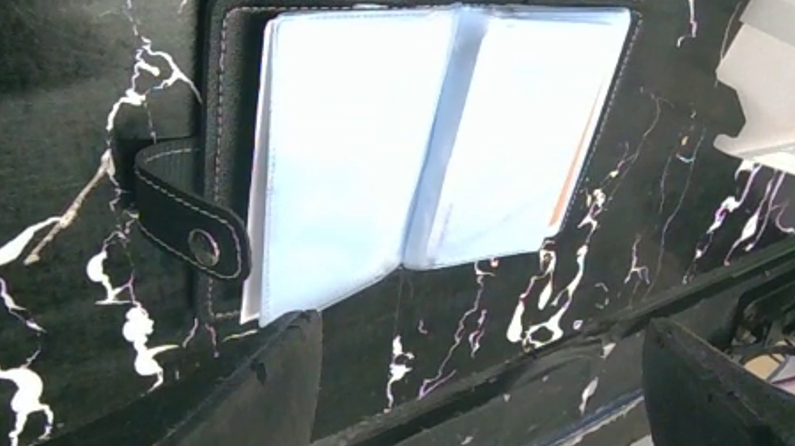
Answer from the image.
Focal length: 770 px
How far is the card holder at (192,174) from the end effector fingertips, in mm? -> Roughly 101 millimeters.
